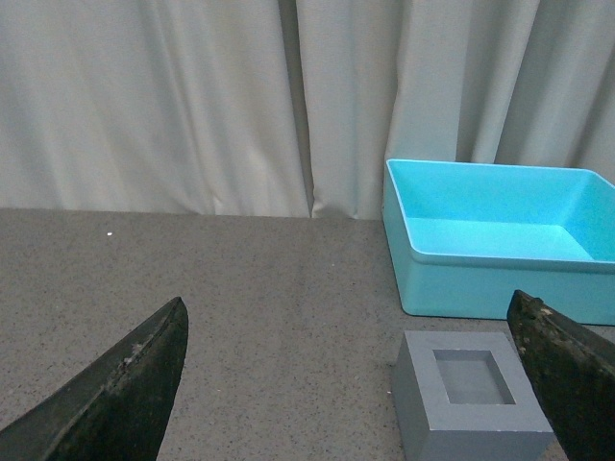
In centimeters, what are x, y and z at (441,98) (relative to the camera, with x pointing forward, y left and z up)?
(53.3, -18.8, 19.3)

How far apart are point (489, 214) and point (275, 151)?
369 millimetres

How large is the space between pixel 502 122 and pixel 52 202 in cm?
73.2

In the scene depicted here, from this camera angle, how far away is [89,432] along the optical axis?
6.1 centimetres

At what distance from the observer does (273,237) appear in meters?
0.60

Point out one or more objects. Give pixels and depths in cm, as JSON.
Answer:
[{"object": "square-recess cube", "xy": [471, 404], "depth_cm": 28.3}, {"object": "box", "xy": [500, 241], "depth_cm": 59.9}]

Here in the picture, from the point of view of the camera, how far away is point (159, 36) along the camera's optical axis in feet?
1.67

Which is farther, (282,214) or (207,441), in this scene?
(282,214)

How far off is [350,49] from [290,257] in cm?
29.2

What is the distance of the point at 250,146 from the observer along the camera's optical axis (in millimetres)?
590

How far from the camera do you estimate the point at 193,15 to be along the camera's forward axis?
48.8cm

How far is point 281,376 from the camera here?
389mm

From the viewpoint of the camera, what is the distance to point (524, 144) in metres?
0.60

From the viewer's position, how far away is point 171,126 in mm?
576

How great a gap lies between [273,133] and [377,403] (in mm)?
389

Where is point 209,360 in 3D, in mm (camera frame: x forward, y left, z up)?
(403, 102, -131)

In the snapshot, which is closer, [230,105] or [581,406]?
[581,406]
